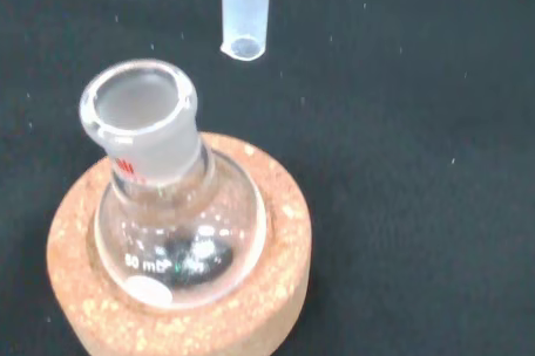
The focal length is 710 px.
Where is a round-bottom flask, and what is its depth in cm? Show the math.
Position in the image: (181, 214)
Opposite edges: (104, 190), (246, 174)
Size in the image = √((246 − 104)² + (190 − 174)²) = 143 px
Physical size ≈ 4.0 cm
Depth = focal length × physical size ÷ size in the image = 710 × 4.0 ÷ 143 = 19.9 cm
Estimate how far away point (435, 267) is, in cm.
25.8
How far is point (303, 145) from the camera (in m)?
0.284
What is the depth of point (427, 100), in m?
0.305
